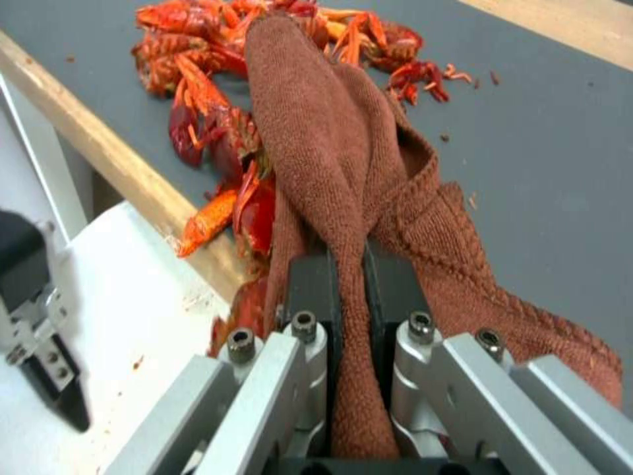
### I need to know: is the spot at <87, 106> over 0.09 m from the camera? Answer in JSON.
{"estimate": true}

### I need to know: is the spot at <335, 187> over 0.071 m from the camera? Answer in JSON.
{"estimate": true}

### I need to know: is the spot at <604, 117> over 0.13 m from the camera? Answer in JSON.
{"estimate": true}

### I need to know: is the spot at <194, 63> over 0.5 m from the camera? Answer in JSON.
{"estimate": false}

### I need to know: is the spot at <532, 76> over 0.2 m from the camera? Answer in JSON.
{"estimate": true}

